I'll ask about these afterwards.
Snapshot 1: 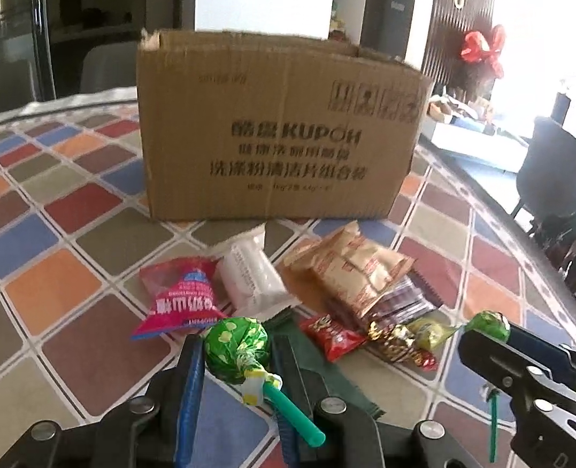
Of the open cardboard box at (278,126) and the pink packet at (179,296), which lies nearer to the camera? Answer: pink packet
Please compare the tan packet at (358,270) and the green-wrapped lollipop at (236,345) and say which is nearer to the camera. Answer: green-wrapped lollipop
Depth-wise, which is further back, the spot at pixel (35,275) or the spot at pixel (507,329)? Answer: spot at pixel (35,275)
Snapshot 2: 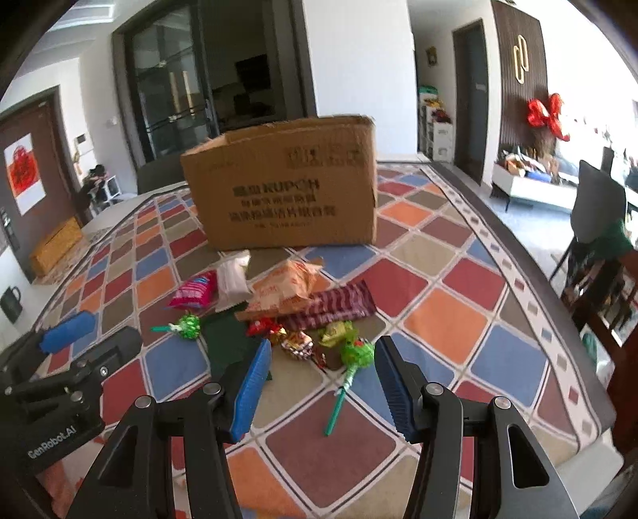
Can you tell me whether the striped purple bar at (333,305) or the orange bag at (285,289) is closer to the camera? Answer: orange bag
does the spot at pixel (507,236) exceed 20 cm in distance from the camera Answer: yes
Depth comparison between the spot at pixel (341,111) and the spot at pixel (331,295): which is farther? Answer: spot at pixel (341,111)
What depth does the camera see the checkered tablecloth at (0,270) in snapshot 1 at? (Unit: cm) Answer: 19.5
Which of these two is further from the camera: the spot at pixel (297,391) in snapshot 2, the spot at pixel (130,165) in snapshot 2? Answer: spot at pixel (130,165) in snapshot 2
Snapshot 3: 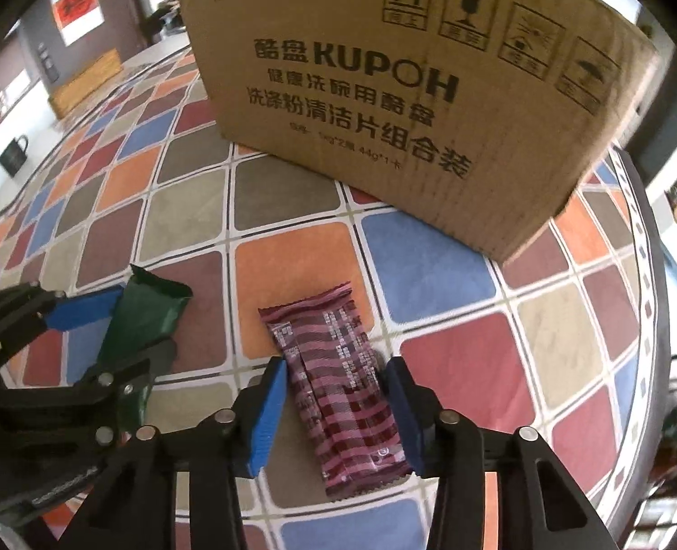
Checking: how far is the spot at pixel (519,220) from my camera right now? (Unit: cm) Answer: 10.8
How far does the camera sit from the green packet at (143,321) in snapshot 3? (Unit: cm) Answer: 12.2
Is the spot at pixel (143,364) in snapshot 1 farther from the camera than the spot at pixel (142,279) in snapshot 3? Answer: yes
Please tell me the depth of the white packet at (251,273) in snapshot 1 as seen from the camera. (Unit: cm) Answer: 20.3
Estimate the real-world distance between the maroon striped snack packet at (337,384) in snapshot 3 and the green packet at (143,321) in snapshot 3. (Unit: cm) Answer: 10.8
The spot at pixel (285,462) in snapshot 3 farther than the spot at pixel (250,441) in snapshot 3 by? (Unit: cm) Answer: 3.8
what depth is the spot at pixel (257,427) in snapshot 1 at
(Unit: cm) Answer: 15.3
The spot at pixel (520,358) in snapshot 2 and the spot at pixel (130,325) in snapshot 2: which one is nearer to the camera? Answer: spot at pixel (520,358) in snapshot 2
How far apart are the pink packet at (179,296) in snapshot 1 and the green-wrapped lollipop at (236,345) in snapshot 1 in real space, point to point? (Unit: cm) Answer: 8.4
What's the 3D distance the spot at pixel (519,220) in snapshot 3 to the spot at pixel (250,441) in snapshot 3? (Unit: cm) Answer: 13.8
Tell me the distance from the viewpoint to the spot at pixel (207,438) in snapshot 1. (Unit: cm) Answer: 14.3
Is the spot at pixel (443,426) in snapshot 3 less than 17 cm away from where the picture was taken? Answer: yes
